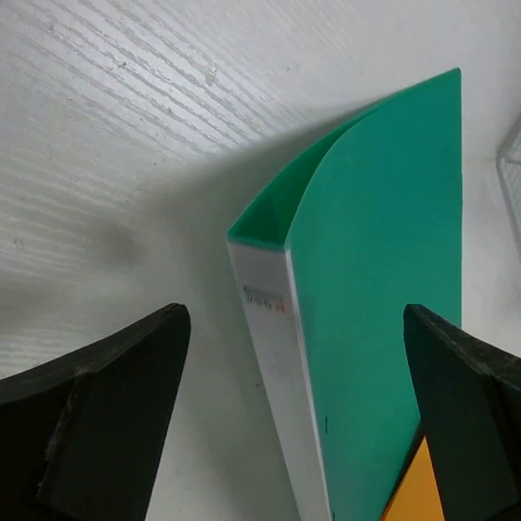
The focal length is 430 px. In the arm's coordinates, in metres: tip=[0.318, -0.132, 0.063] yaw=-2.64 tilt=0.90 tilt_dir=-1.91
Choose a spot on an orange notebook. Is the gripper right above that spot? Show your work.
Orange notebook: pixel (415, 502)
Going straight down, the gripper lands at: (210, 272)
Offset right in the image: about 0.154 m
Offset up in the image: about -0.239 m
Image right, in the arm's axes = (cos(yaw), sin(yaw)) = (cos(-2.64), sin(-2.64)) = (-0.877, -0.481)
Image up, in the arm's axes = (-sin(yaw), cos(yaw)) = (0.481, -0.877)
Move = offset right * image right + offset up * image up = 0.154 * (-0.877, -0.481) + (-0.239) * (0.481, -0.877) = (-0.250, 0.136) m
Target = tip + move = (0.318, -0.132) + (-0.250, 0.136) = (0.068, 0.004) m
Distance to move = sqrt((-0.250)^2 + 0.136^2) = 0.285 m
Lined up (within 0.02 m)? 0.285 >= 0.02, so no
